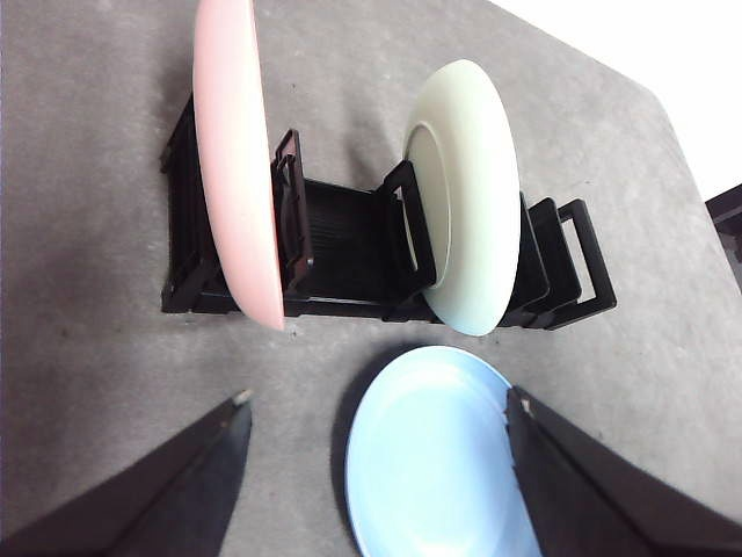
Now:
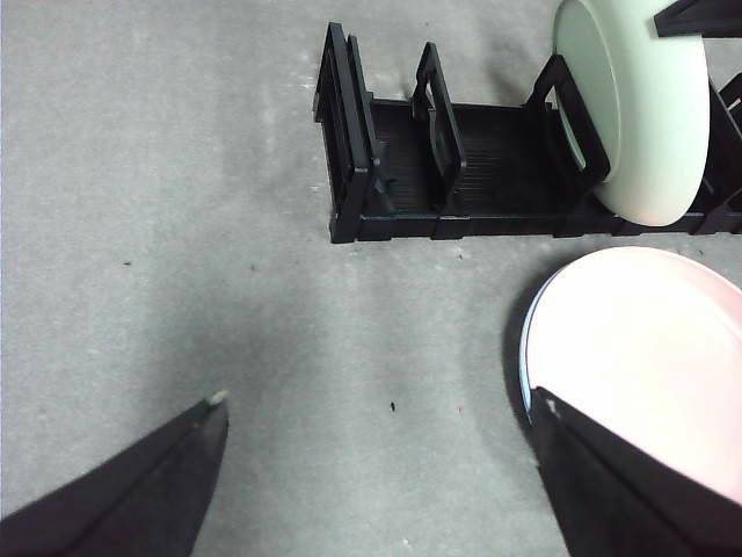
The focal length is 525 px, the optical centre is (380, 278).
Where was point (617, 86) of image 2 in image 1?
[450, 219]
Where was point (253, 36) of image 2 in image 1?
[103, 61]
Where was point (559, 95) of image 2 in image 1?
[404, 197]
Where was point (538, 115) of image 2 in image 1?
[384, 207]
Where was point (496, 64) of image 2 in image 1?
[354, 140]
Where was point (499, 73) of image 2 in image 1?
[354, 150]
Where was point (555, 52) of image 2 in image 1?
[407, 158]
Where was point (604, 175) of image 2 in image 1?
[431, 284]
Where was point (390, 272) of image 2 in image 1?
[221, 346]
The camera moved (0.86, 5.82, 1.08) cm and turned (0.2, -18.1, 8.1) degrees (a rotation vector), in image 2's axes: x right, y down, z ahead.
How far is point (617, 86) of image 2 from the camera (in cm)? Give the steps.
In image 1: (450, 219)
Lens distortion: small
Without the rotation = (450, 219) rotated by (-0.2, 18.1, -8.1) degrees = (622, 193)
Disparity in y = 193 - 86 = 107 px
Pixels from centre = 193 - 278 = -85 px
Depth = (focal length * move down - pixels from centre * move ahead) / disparity = (525 * 5.82 - (-85) * 1.08) / 107 = (3055.5 - (-91.8)) / 107 = 3147.3 / 107 = 29.4 cm
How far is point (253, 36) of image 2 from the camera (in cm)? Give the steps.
In image 1: (103, 61)
Lens distortion: small
Without the rotation = (103, 61) rotated by (-0.2, 18.1, -8.1) degrees = (266, 112)
Disparity in y = 112 - 36 = 76 px
Pixels from centre = 112 - 278 = -166 px
Depth = (focal length * move down - pixels from centre * move ahead) / disparity = (525 * 5.82 - (-166) * 1.08) / 76 = (3055.5 - (-179.28)) / 76 = 3234.78 / 76 = 42.6 cm
